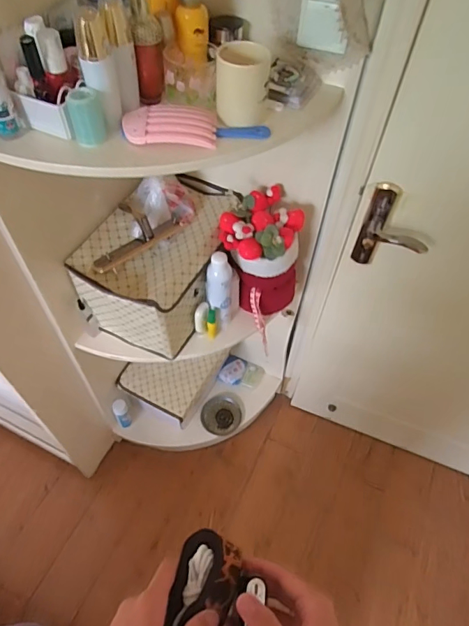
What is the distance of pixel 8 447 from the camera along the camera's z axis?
1605mm

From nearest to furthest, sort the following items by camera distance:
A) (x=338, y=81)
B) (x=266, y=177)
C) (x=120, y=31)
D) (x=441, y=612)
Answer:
(x=120, y=31)
(x=338, y=81)
(x=266, y=177)
(x=441, y=612)

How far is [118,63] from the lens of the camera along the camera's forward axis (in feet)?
2.040

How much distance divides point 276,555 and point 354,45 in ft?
4.778

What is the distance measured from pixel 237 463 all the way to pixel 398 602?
66.9cm

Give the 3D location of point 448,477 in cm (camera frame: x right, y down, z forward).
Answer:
(81.3, 62.5, 165.4)

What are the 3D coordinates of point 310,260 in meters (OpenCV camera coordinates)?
(0.202, -0.139, 1.163)

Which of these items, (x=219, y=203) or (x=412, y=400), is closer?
(x=219, y=203)

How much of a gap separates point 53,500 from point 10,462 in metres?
0.227

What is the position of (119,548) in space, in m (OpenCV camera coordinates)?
(-0.387, 0.791, 1.465)

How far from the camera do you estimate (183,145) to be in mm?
660

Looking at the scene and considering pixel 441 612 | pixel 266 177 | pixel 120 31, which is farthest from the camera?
pixel 441 612

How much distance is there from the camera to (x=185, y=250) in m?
0.962

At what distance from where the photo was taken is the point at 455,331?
135.0 centimetres

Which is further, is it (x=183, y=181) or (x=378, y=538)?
(x=378, y=538)

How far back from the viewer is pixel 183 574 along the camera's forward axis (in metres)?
0.437

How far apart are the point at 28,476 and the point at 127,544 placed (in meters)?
0.429

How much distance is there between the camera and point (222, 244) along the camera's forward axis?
0.985 meters

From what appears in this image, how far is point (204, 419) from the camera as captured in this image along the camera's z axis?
1549 mm

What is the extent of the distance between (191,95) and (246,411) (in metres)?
1.163

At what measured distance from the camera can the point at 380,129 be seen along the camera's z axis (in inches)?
32.11

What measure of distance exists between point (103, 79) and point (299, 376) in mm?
1261

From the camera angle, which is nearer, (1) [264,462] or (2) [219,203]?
(2) [219,203]
